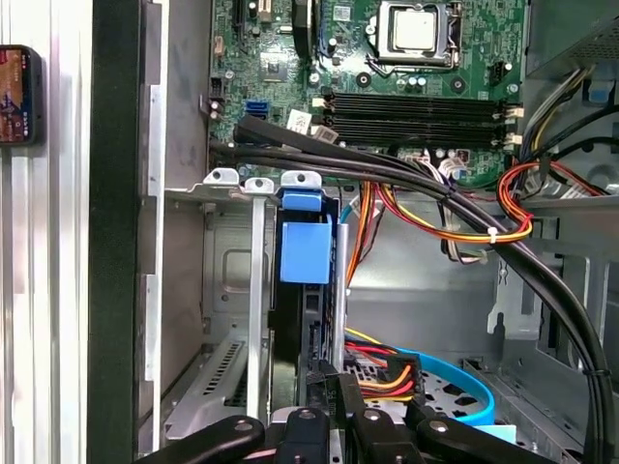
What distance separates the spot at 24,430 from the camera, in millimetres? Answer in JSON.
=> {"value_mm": 329}
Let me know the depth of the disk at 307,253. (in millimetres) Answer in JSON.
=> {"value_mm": 164}
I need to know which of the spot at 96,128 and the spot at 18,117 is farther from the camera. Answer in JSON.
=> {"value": "spot at 18,117"}
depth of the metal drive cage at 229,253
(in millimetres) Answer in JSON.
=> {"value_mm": 318}
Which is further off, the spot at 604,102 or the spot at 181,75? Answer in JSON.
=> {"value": "spot at 604,102"}
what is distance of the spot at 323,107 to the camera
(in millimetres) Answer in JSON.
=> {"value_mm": 285}
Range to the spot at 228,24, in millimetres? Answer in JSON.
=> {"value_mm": 296}
